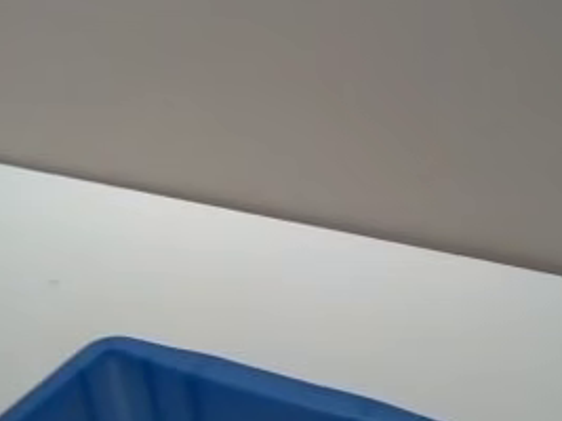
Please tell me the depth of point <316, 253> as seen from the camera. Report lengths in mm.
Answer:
about 550 mm
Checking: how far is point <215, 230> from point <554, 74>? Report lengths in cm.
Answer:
about 24.9 cm
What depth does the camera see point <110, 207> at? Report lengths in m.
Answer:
about 0.632 m
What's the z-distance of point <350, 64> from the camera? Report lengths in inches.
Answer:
about 21.0 in
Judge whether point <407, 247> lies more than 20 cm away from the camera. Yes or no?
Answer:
yes
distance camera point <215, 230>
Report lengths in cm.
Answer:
about 59.0 cm
